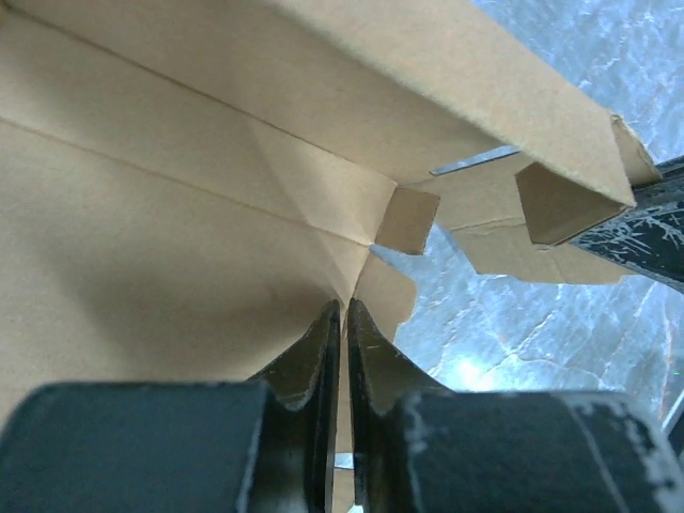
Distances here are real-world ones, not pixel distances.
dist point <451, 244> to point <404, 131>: 3.1 in
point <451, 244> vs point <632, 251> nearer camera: point <632, 251>
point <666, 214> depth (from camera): 3.7 in
